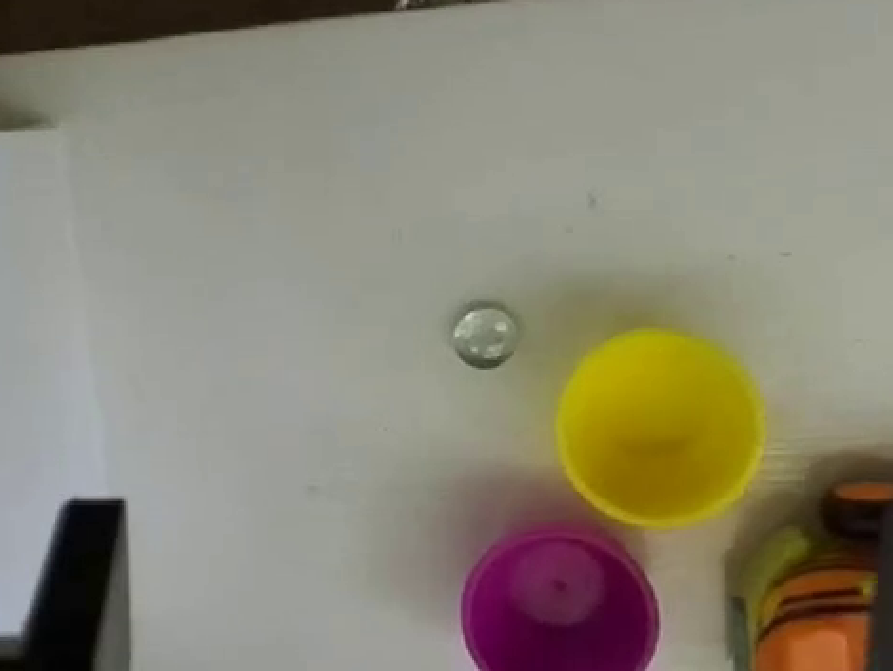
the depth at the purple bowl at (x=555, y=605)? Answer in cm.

46.5 cm

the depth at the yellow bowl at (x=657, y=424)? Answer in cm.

44.2 cm

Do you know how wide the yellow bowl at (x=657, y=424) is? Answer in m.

0.060 m

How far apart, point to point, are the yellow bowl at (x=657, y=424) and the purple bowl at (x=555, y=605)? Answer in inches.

2.8 in

